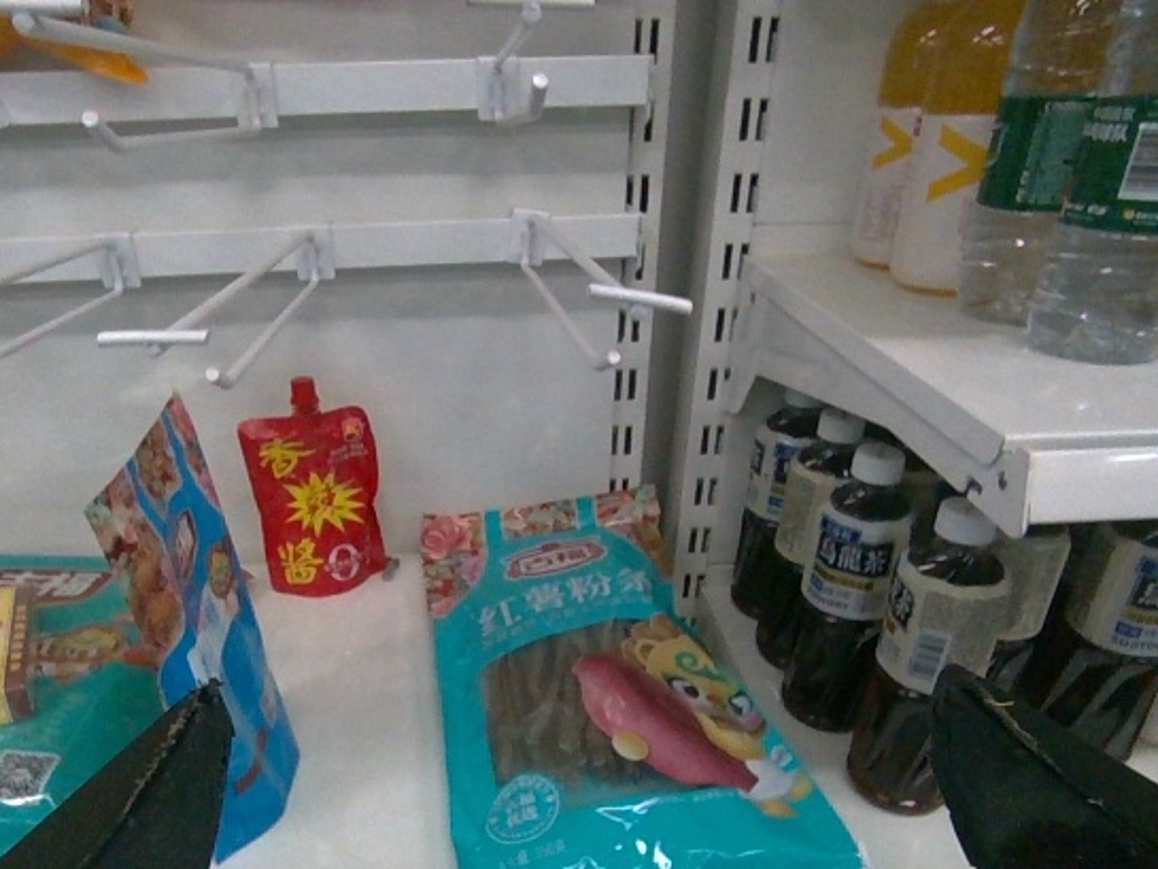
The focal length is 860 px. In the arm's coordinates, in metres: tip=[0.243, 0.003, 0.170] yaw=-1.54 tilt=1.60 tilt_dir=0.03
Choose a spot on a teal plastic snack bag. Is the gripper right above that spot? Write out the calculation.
Teal plastic snack bag: pixel (621, 776)
Spot straight below the gripper: below the image
Gap right in the image ~ 0.057 m
Gap up in the image ~ 0.255 m
Image right, in the arm's axes = (cos(yaw), sin(yaw)) = (cos(-1.54), sin(-1.54)) = (0.031, -1.000)
Image up, in the arm's axes = (-sin(yaw), cos(yaw)) = (1.000, 0.031)
Move = gap right * image right + gap up * image up = 0.057 * (0.031, -1.000) + 0.255 * (1.000, 0.031) = (0.257, -0.049) m
New position = tip + move = (0.243, 0.003) + (0.257, -0.049) = (0.500, -0.046) m
Distance to move = sqrt(0.257**2 + (-0.049)**2) = 0.262 m
Lined up (within 0.02 m)? 0.262 >= 0.02, so no
